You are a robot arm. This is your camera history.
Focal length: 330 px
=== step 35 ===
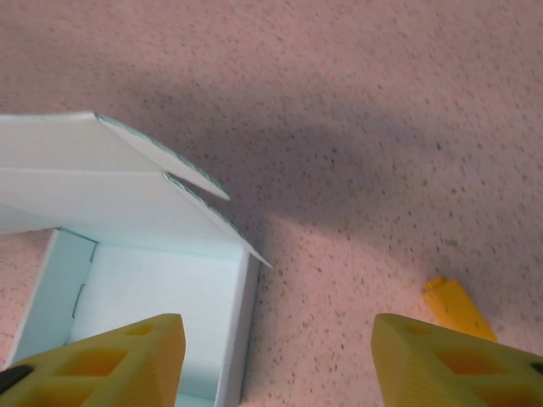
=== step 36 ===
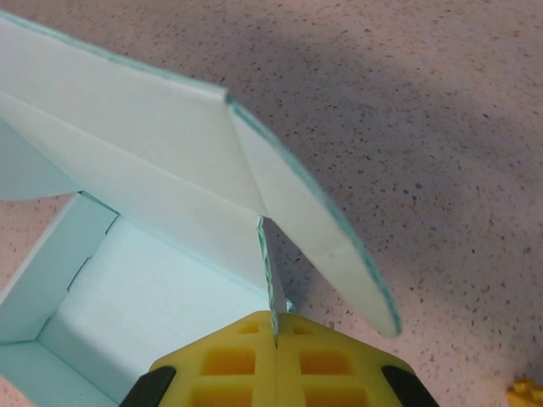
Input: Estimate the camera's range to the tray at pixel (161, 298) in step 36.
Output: 21.4 cm
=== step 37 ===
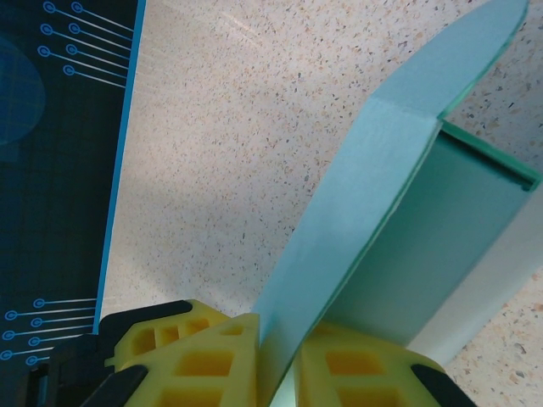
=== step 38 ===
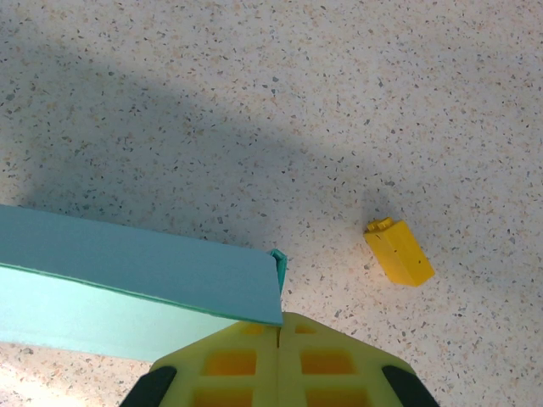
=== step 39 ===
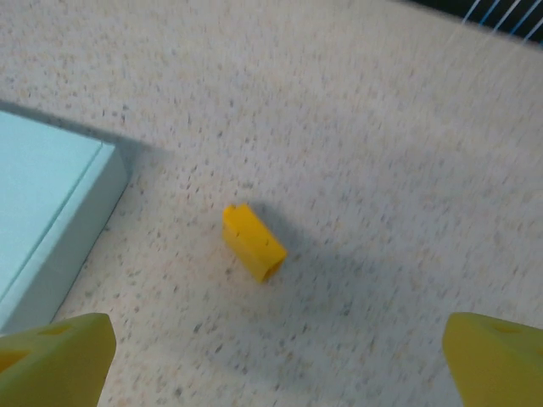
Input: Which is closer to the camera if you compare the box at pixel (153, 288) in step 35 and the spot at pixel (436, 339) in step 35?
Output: the spot at pixel (436, 339) in step 35
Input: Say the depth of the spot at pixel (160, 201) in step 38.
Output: 21.3 cm
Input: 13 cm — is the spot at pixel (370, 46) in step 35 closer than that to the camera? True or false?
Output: false
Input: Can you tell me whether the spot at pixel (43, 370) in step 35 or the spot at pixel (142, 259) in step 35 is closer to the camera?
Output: the spot at pixel (43, 370) in step 35
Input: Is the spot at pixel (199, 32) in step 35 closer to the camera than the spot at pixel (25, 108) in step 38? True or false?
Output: false
